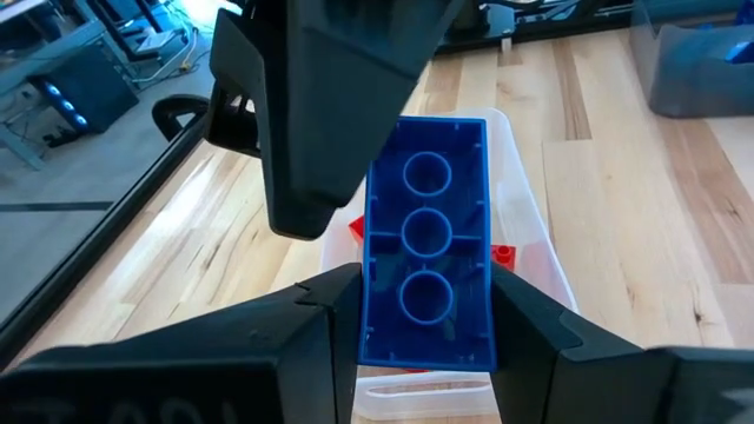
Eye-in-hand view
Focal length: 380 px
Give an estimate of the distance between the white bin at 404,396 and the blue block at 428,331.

~14.9cm

